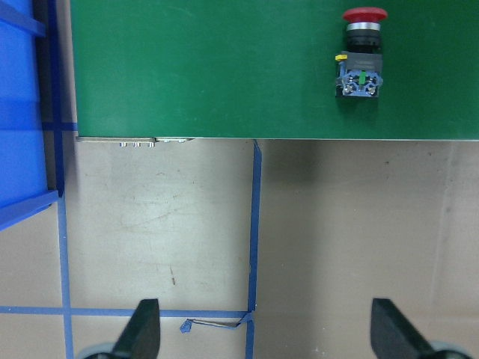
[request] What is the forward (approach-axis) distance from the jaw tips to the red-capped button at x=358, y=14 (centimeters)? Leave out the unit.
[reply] 18.2
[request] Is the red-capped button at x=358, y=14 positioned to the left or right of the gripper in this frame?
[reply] right
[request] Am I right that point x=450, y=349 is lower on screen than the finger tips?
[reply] yes
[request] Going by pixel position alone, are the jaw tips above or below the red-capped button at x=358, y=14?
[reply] below
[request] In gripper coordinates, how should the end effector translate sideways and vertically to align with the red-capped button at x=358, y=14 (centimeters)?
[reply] right 9.3 and up 19.1
